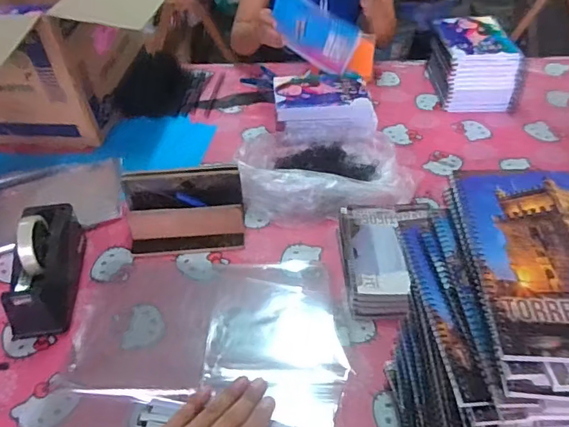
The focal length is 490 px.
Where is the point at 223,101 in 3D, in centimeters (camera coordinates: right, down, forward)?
(-15.3, -28.1, 125.3)

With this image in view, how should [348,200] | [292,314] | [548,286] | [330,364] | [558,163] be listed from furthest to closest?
[558,163]
[348,200]
[292,314]
[330,364]
[548,286]

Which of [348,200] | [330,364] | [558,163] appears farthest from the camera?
[558,163]

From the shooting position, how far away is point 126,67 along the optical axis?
4.135 ft

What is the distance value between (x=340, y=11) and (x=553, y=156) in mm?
728

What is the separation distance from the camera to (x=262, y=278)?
2.721 feet

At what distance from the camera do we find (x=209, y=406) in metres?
0.437

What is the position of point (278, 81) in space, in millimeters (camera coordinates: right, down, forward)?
(-14, -305, 1152)

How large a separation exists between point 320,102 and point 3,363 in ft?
2.468

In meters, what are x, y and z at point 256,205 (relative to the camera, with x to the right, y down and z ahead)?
(-0.052, -0.015, 0.919)

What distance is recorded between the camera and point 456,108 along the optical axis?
1.166 m

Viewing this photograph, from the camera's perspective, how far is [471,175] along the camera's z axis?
453 mm

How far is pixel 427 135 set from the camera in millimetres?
1122

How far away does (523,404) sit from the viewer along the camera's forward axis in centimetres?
33.0

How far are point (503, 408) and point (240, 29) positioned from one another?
127.0cm

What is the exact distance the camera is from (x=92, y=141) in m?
1.131

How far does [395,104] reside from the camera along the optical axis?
122.1cm

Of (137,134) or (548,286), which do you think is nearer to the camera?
(548,286)

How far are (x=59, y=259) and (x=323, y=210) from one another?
446 millimetres

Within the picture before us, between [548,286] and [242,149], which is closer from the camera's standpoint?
[548,286]

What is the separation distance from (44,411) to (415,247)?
540mm

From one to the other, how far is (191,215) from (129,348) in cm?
25.8

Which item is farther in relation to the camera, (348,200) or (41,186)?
(41,186)
